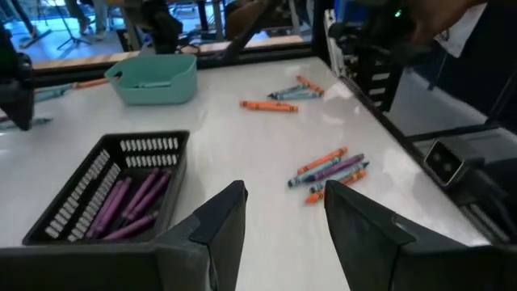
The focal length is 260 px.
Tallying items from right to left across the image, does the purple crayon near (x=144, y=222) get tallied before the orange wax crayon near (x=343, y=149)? No.
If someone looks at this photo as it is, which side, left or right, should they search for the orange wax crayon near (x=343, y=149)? Right.
